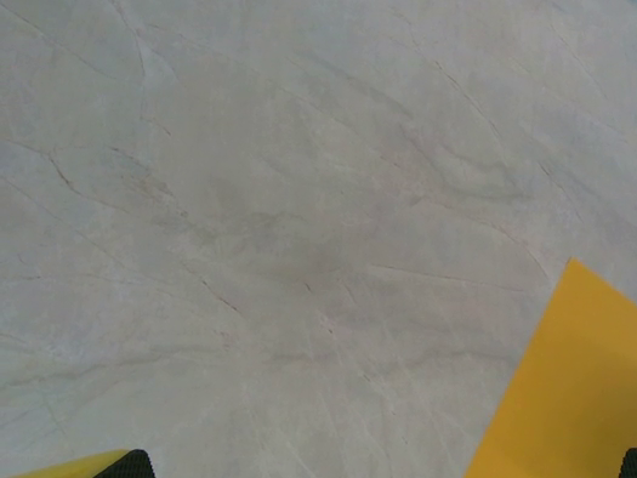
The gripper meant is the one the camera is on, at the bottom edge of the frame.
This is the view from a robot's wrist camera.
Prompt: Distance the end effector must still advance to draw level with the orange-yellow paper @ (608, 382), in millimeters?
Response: 179 mm

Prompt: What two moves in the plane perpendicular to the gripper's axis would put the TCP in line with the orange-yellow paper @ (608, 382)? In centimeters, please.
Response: right by 14.5 cm, down by 11.3 cm

